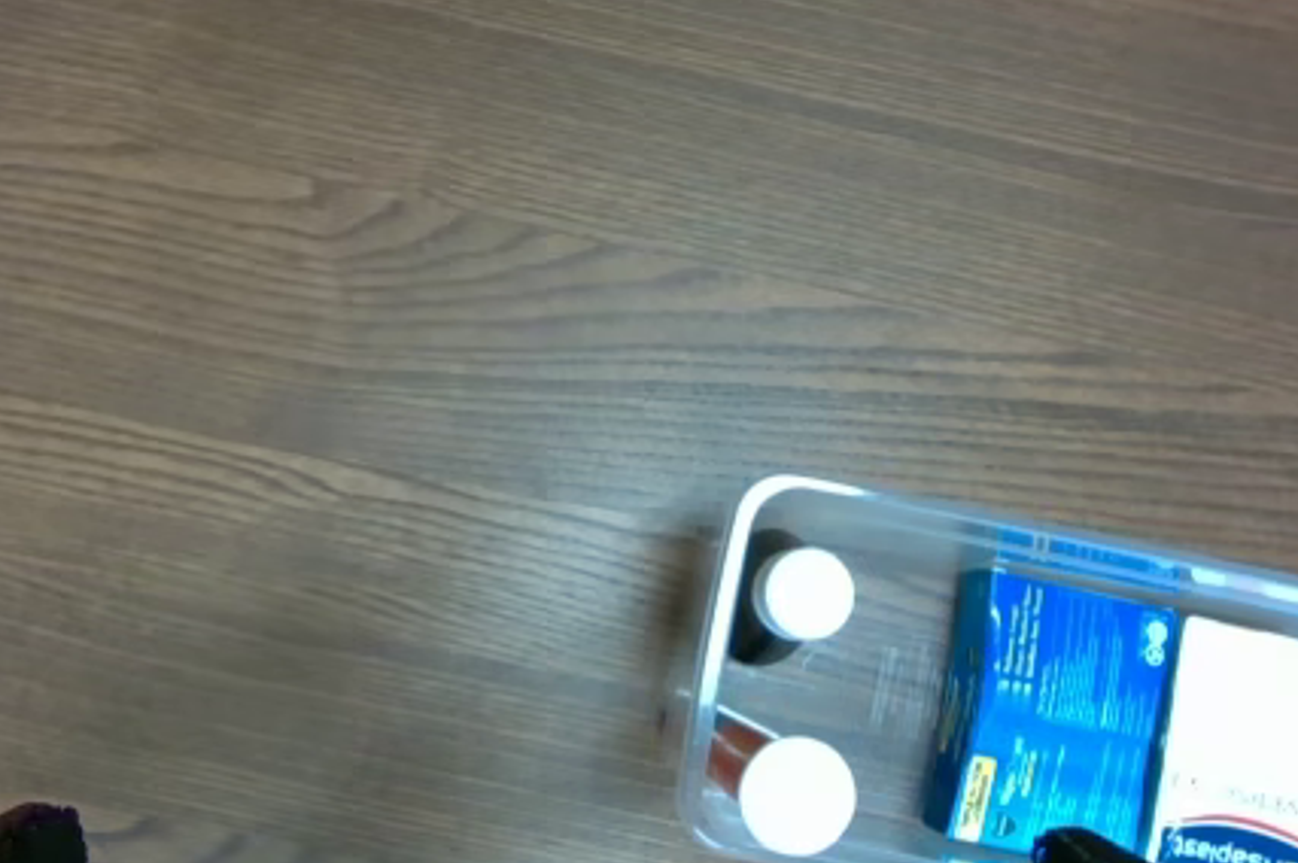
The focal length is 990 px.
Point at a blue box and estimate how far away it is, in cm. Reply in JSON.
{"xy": [1065, 651], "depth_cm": 40.8}
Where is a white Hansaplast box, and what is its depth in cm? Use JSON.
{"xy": [1260, 730], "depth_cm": 40.3}
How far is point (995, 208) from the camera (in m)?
0.463
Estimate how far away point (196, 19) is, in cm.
44.1
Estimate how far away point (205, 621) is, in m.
0.417
